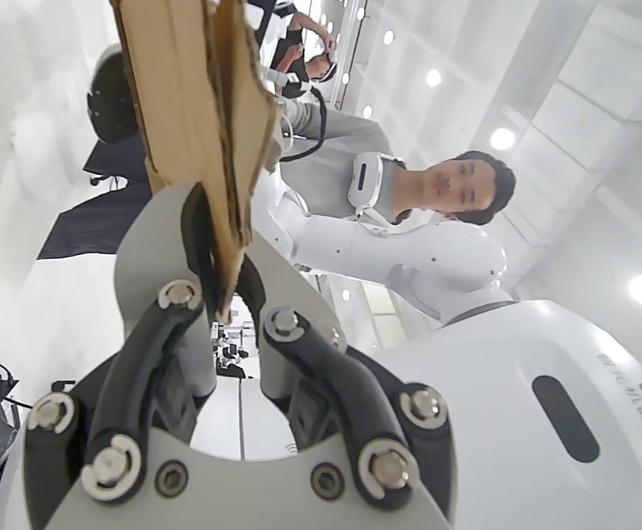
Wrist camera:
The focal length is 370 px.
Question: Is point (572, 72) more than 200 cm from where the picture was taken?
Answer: Yes

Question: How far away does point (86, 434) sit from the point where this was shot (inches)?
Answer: Depth: 2.7 in.

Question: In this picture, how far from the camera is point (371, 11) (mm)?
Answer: The camera is 6277 mm from point (371, 11).

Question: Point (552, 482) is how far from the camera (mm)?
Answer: Point (552, 482) sits about 313 mm away.

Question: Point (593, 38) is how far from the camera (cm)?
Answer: 318.7 cm or so.

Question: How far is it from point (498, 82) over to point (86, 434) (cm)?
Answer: About 498.6 cm, straight-line.

